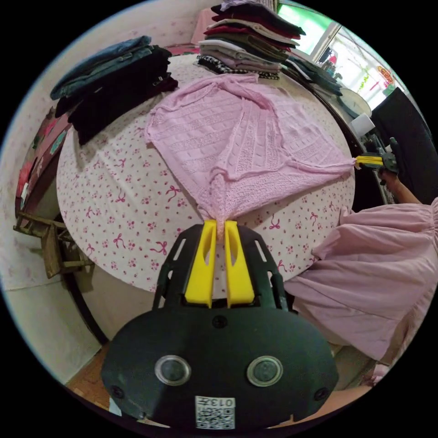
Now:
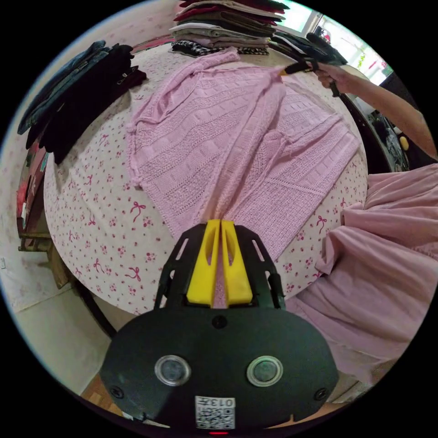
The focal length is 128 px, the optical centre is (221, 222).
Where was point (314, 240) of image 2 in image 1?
[309, 230]
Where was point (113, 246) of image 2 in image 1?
[143, 222]
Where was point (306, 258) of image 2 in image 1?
[303, 244]
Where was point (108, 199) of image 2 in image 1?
[143, 180]
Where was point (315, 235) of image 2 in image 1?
[310, 226]
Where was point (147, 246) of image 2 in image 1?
[178, 222]
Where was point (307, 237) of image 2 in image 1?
[303, 227]
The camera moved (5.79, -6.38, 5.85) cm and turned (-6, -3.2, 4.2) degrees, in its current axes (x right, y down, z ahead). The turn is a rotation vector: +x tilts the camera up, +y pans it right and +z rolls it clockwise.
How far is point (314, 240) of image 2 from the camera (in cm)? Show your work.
In image 1: (309, 230)
Lens distortion: too large to triangulate
Estimated depth: about 22.4 cm
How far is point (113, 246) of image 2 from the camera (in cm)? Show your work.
In image 1: (143, 222)
Lens distortion: too large to triangulate
Estimated depth: about 20.1 cm
